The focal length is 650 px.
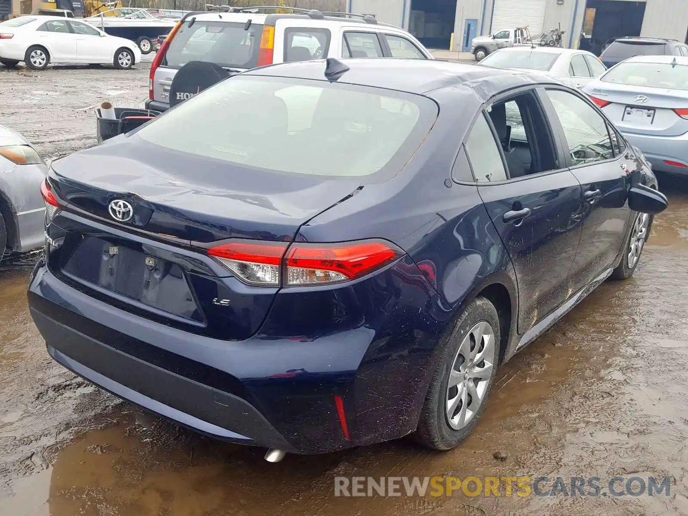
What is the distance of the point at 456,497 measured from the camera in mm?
2652

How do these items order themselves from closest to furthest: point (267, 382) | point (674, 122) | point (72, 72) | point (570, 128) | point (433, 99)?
point (267, 382) → point (433, 99) → point (570, 128) → point (674, 122) → point (72, 72)

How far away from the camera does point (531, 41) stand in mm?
27344

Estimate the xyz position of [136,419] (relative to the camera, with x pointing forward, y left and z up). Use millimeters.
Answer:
(3018, 956, -745)

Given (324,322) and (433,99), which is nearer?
(324,322)

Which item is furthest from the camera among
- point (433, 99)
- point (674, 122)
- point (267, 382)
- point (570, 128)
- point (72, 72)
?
point (72, 72)

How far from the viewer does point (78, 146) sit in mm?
8883

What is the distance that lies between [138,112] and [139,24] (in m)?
20.8

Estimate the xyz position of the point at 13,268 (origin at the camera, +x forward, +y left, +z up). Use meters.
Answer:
(4.82, 2.44, -0.07)

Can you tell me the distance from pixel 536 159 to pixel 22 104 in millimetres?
11516

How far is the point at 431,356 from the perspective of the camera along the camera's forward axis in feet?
8.16

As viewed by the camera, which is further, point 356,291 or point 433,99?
point 433,99

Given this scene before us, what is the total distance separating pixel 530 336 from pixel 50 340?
7.59 feet

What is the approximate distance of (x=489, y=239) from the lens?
2752 millimetres

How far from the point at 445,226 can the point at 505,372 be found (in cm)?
148

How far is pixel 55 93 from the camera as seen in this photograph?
13.9m

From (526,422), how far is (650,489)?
2.06ft

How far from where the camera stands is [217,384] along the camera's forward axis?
2229 millimetres

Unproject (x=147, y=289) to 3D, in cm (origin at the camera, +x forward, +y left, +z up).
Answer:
(236, 71, -11)

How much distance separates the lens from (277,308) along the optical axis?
2170mm

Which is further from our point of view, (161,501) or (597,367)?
(597,367)

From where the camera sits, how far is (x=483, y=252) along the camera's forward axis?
8.86ft

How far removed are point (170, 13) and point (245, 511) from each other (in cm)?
3259
